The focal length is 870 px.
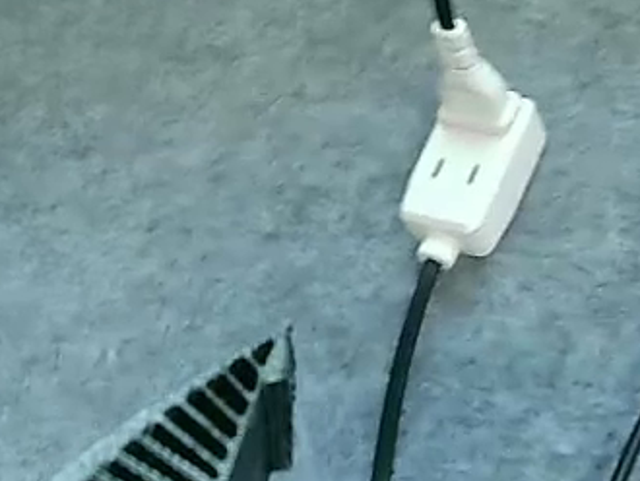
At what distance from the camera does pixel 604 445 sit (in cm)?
22.3

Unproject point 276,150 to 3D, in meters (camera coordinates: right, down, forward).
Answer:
(-0.016, -0.034, 0.328)

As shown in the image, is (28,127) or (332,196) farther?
(28,127)

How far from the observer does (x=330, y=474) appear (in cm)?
25.3

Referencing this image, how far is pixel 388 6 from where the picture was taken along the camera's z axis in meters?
0.340

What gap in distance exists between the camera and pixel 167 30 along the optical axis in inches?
15.62

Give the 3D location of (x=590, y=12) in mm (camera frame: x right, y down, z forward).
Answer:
(91, -77, 295)

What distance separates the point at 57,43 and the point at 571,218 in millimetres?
282

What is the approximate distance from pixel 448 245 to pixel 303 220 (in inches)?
2.61

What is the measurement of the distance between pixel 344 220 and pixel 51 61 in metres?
0.206

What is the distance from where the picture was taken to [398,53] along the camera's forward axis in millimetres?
325

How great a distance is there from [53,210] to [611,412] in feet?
0.791

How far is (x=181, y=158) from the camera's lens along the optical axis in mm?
349

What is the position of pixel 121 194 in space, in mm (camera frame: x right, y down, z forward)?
(-80, -18, 354)

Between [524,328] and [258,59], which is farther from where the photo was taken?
[258,59]

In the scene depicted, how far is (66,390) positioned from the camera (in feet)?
1.033

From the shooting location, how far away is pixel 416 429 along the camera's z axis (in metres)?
0.248

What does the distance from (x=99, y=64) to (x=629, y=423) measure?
0.940 feet

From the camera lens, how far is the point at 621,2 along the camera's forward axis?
0.954 feet

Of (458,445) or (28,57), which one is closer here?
(458,445)

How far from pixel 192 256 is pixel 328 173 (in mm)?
58
